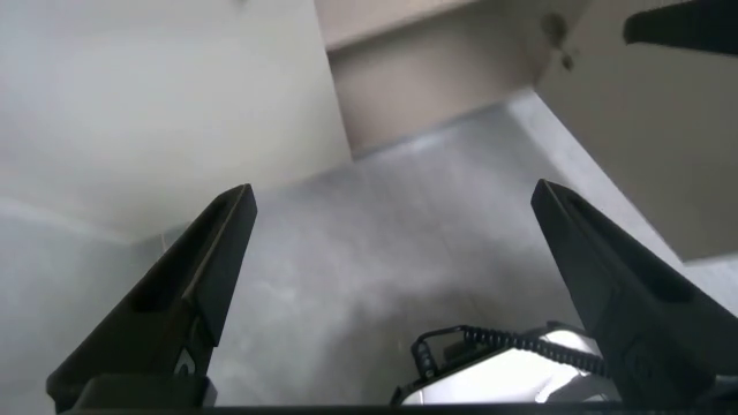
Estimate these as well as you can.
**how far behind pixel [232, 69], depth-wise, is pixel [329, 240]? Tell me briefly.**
by 15.0 inches

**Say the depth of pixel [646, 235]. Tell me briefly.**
29.5 inches from the camera.

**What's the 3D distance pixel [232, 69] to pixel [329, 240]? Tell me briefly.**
About 17.2 inches.

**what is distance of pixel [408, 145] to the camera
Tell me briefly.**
Estimated at 32.1 inches.

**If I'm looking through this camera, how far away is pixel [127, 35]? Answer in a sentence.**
I'd say 11.9 inches.

